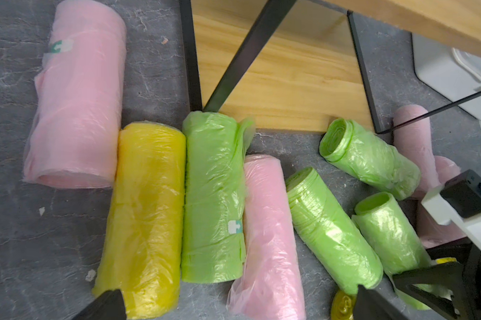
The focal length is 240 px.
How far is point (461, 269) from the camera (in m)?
0.243
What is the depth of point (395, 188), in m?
0.319
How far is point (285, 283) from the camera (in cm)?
20.1
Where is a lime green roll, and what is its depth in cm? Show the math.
Location: (219, 140)
Edge pixels: (185, 197), (244, 197)
Span in the image = 244 - 185 = 59 px
Real span ~ 5.0 cm
Depth = focal length * real span / span in the image = 240 * 5.0 / 59 = 20.3 cm
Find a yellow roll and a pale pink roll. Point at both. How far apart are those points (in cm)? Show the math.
Yellow roll: pixel (143, 243), depth ~ 16.9 cm
Pale pink roll: pixel (71, 149), depth ~ 16.0 cm
Difference across the image ~ 7.6 cm
Depth difference = 16.9 - 16.0 = 0.9 cm
Total distance = sqrt(difference across the image**2 + depth difference**2) = sqrt(7.6**2 + 0.9**2) = 7.7 cm
